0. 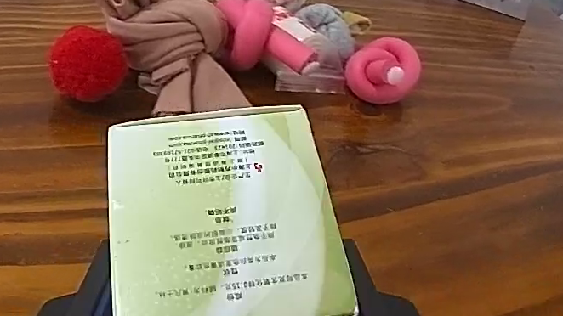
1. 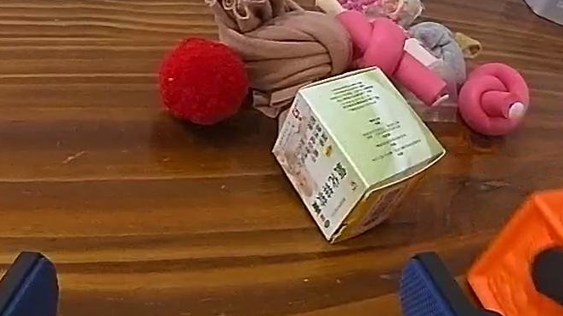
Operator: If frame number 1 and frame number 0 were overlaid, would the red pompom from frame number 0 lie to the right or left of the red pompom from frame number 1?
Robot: Left
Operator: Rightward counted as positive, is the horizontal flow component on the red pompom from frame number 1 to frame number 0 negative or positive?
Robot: Negative
